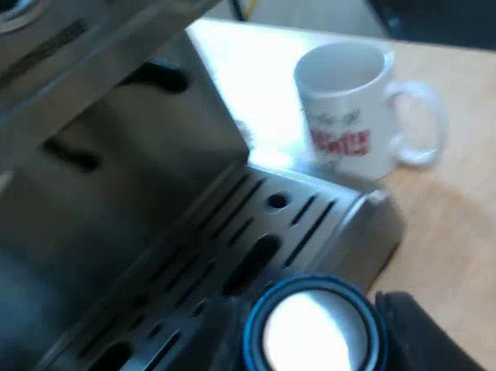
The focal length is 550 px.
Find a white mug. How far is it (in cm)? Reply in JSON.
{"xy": [330, 95], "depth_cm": 41.1}
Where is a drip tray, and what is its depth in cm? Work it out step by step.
Pixel: (267, 225)
Endpoints: (43, 360), (379, 186)
Size in the image = √((379 - 43)² + (360 - 186)²) = 378 px
Physical size ≈ 24.3 cm
Distance = focal length · physical size / size in the image = 550 · 24.3 / 378 = 35.4 cm
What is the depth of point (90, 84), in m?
0.194
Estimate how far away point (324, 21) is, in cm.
150.7
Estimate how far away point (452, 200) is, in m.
0.439
